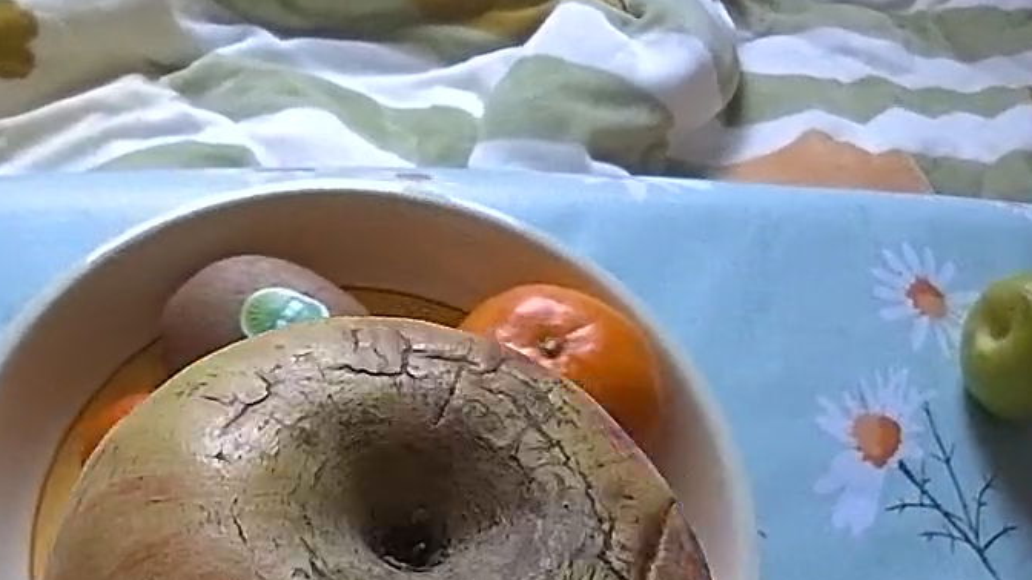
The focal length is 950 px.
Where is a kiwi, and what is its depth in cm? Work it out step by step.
Pixel: (238, 298)
Edges: (160, 327), (321, 276)
Apparent span = sqrt((321 - 160)**2 + (327 - 276)**2) = 169 px
Physical span ~ 4.4 cm
Distance = focal length * physical span / apparent span = 950 * 4.4 / 169 = 24.7 cm
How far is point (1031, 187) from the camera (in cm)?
56.1
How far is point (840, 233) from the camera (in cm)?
33.1
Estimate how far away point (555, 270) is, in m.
0.263
